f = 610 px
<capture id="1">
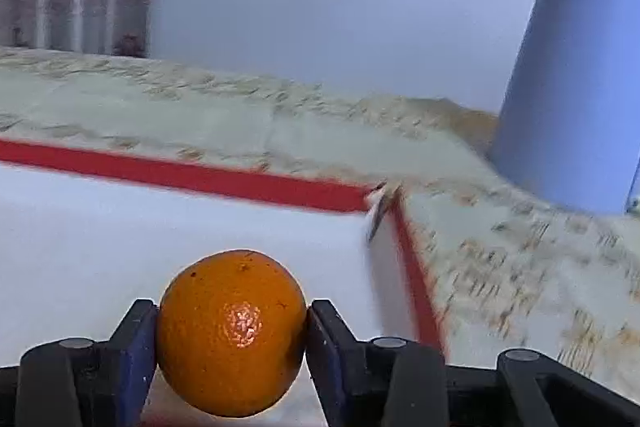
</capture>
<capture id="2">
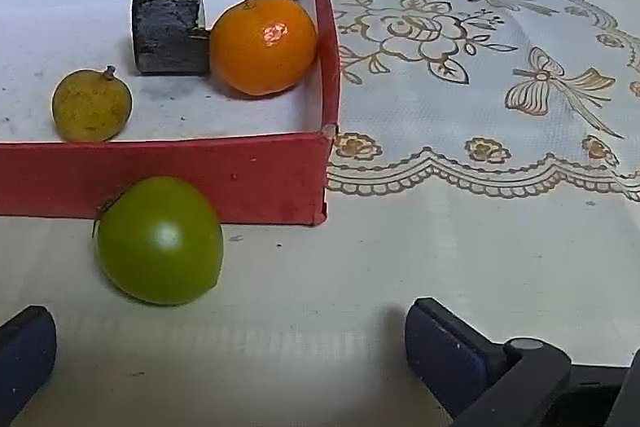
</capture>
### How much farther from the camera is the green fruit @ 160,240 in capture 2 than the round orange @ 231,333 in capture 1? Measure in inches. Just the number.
1.4

